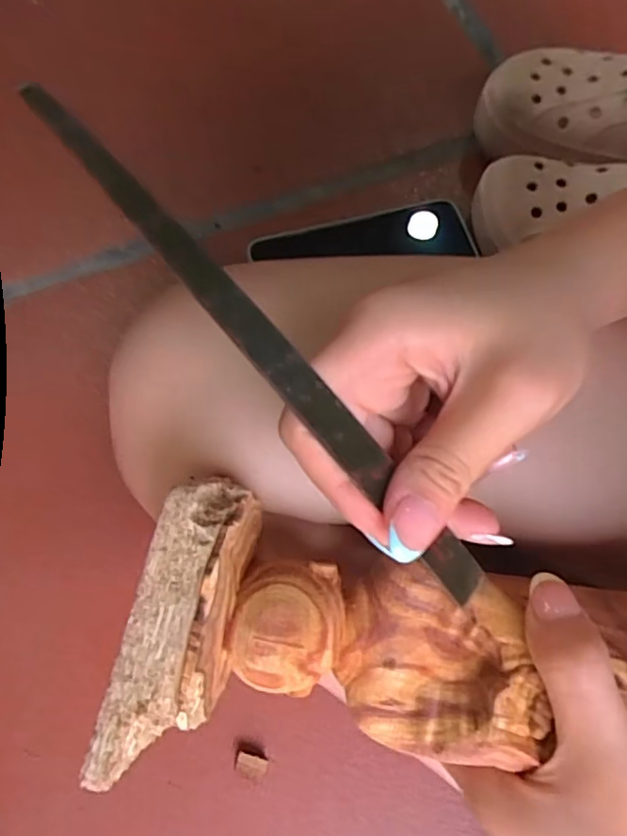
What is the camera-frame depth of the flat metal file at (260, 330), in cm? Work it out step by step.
Edges: (38, 87), (475, 590)
Actual size across the view ≈ 19.4 cm
Apparent size = √((475 - 38)² + (590 - 87)²) = 666 px
Focal length ≈ 600 px
Depth = focal length · actual size / apparent size = 600 · 19.4 / 666 = 17.5 cm
